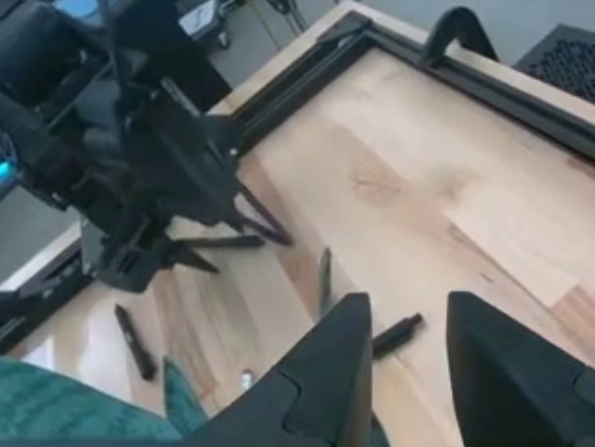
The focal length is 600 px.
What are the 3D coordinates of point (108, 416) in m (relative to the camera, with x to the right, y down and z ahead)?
(-0.063, 0.065, 0.210)

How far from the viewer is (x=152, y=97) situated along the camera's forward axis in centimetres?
41.8

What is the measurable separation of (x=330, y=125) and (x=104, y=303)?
0.32m

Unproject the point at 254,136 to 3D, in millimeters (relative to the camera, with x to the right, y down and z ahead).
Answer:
(-49, -105, 728)

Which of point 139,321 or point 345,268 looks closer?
point 345,268

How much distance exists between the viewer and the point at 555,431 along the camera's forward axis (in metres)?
0.06

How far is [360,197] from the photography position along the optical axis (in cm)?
54.0

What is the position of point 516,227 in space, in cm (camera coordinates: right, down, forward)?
(15.4, 0.3, 41.2)

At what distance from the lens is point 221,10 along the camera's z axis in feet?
12.34

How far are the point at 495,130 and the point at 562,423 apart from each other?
1.503 ft

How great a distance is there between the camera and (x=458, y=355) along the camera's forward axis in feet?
0.33

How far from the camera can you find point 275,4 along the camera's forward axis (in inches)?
62.80

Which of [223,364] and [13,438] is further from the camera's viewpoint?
[223,364]

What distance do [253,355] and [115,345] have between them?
194mm

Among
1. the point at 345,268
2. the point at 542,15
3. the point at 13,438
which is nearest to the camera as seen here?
the point at 13,438

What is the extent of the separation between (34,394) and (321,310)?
0.959 feet

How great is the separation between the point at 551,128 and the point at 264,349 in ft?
0.92

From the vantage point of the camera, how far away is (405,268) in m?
0.45

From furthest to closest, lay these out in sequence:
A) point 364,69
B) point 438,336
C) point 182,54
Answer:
point 182,54, point 364,69, point 438,336

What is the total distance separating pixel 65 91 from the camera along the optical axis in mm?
439

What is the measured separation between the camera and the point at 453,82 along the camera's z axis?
0.56 m

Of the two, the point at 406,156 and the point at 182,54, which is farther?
the point at 182,54

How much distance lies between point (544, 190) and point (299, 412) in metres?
0.40
